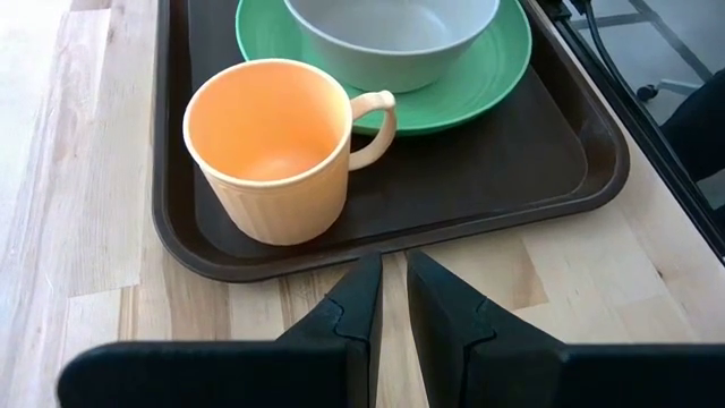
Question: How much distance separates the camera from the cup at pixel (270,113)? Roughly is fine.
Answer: 0.23 m

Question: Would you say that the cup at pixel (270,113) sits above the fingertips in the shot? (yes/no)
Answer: yes

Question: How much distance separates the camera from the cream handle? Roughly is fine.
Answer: 0.22 m

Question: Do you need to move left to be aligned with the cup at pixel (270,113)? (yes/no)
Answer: yes

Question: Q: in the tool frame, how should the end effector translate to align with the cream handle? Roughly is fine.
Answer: left 0.00 m / up 0.04 m

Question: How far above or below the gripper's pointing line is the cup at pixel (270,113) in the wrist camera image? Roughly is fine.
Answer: up 0.03 m

